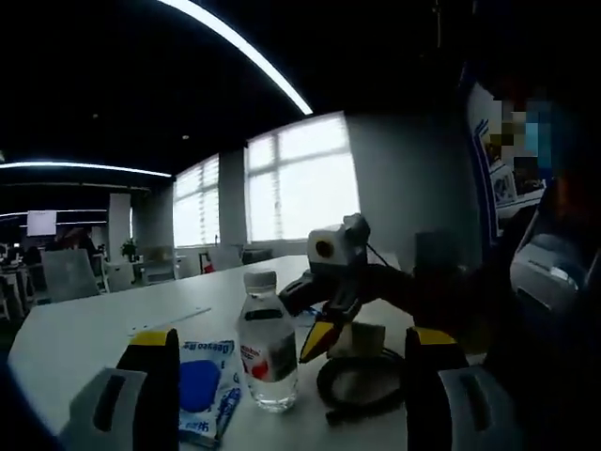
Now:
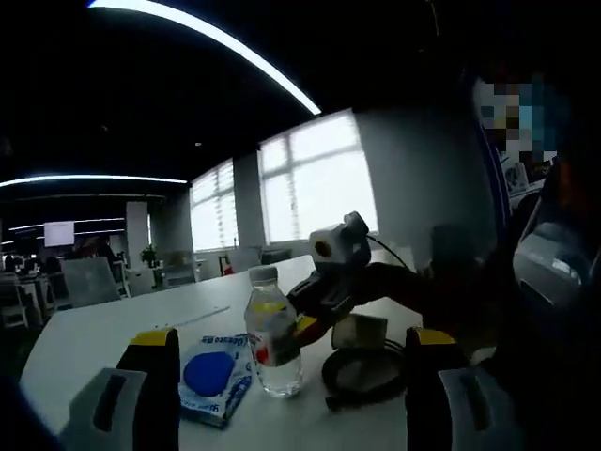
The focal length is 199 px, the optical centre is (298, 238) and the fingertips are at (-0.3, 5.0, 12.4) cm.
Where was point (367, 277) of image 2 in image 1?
[369, 280]
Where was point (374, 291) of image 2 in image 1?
[369, 294]
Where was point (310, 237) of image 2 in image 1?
[307, 236]
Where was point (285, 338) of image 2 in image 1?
[283, 351]
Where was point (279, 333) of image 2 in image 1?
[277, 344]
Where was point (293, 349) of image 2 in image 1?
[291, 360]
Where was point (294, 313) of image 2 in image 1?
[290, 320]
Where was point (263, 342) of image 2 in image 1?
[261, 356]
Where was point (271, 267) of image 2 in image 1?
[264, 270]
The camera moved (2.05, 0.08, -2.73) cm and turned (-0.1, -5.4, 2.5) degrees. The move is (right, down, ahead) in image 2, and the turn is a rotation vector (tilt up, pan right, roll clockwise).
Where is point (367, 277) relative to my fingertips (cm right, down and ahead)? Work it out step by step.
Same point in image 1: (369, 280)
Lens distortion: small
Corrected for the turn = (369, 280) rotated by (0.1, 5.4, -2.5) degrees = (393, 278)
Parallax in x = 393 - 367 = 26 px
Pixels from centre = 393 - 298 = 95 px
Depth = (focal length * move right - pixels from centre * move ahead) / parallax = (199 * 2.05 - 95 * (-2.73)) / 26 = (407.95 - (-259.35)) / 26 = 667.3 / 26 = 25.7 cm
Right of the camera ~ 9.5 cm
Down from the camera ~ 5.3 cm
Offset = (right, down, depth) - fingertips = (9.5, 5.3, 25.7) - (-0.3, 5.0, 12.4) = (9.8, 0.3, 13.3) cm
Would closing now pinch that exact spot? no
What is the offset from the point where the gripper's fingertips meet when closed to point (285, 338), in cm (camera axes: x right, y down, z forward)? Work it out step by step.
Same point in image 1: (283, 351)
Lens distortion: noticeable, but triangulation still works here
Corrected for the turn = (283, 351) rotated by (0.1, 5.4, -2.5) degrees = (307, 351)
Parallax in x = 307 - 285 = 22 px
Pixels from centre = 307 - 298 = 9 px
Depth = (focal length * move right - pixels from centre * move ahead) / parallax = (199 * 2.05 - 9 * (-2.73)) / 22 = (407.95 - (-24.57)) / 22 = 432.52 / 22 = 19.7 cm
Right of the camera ~ -1.4 cm
Down from the camera ~ 10.8 cm
Offset = (right, down, depth) - fingertips = (-1.4, 10.8, 19.7) - (-0.3, 5.0, 12.4) = (-1.1, 5.8, 7.3) cm
Would closing now pinch that exact spot? no
